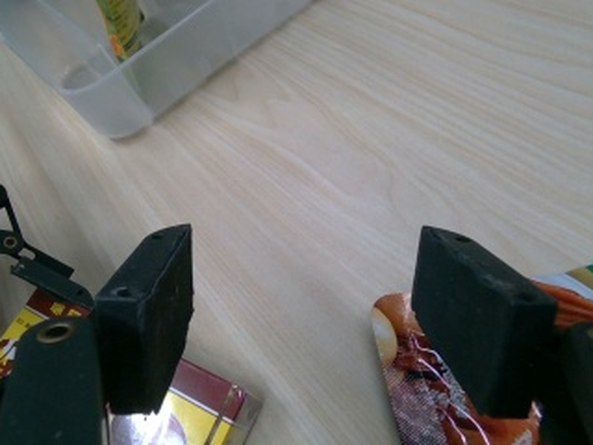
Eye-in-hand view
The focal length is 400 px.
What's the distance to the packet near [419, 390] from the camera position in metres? Roughly 0.150 meters.
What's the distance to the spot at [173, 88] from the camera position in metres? Roughly 0.263 meters.
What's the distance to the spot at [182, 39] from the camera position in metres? Roughly 0.243 meters.
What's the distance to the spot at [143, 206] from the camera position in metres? Roughly 0.234 meters.
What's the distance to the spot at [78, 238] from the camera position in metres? Roughly 0.231 meters.
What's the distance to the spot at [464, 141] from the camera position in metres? Roughly 0.216 meters.
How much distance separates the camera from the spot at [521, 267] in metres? Roughly 0.175 meters.
